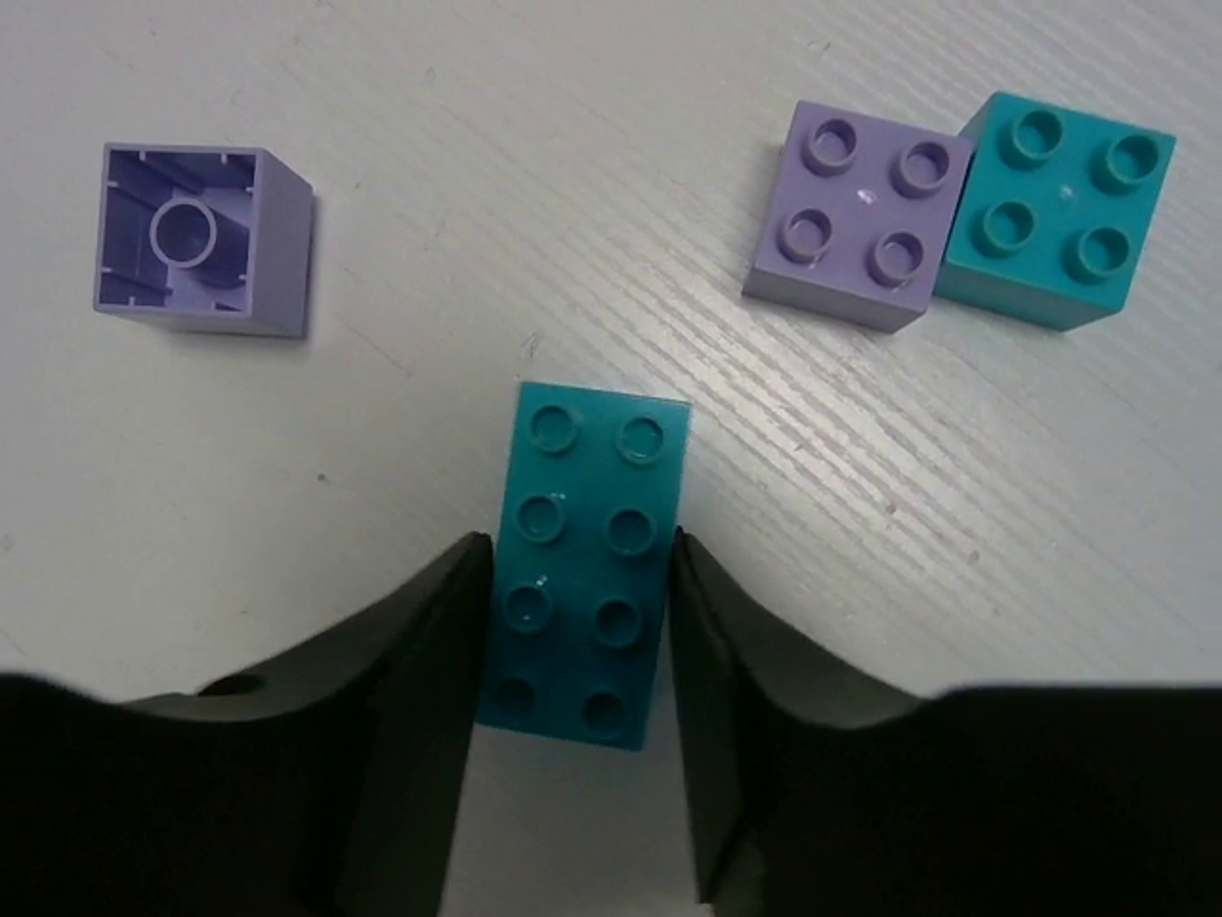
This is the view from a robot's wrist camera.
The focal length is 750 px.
The cyan square brick @ (1054, 186) has a width of 3 centimeters.
The Euclidean distance from the purple square brick @ (854, 214) to the cyan square brick @ (1054, 186) measures 3 centimeters.
By my estimate, the long cyan brick @ (583, 545) is 13 centimeters from the camera.
The distance between the lens and the cyan square brick @ (1054, 186) is 13 centimeters.
